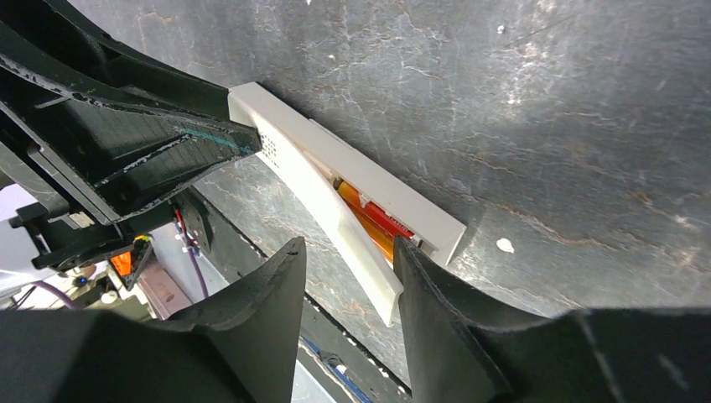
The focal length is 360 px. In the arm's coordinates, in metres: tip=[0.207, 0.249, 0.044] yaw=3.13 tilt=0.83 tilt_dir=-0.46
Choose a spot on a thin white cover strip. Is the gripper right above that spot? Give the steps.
Thin white cover strip: pixel (352, 243)
Where the gripper would land: (350, 244)
Offset right in the image ≈ 0.002 m
Offset up in the image ≈ 0.001 m
Image right, in the arm's axes = (cos(yaw), sin(yaw)) = (cos(3.13), sin(3.13)) = (-1.000, 0.012)
Image up, in the arm's axes = (-sin(yaw), cos(yaw)) = (-0.012, -1.000)
Move = offset right × image right + offset up × image up = 0.002 × (-1.000, 0.012) + 0.001 × (-0.012, -1.000) = (-0.002, -0.001) m
Target = tip + move = (0.207, 0.249) + (-0.002, -0.001) = (0.205, 0.248) m
Distance to move = √((-0.002)² + (-0.001)²) = 0.002 m
Lined up (within 0.02 m)? 0.002 < 0.02, so yes
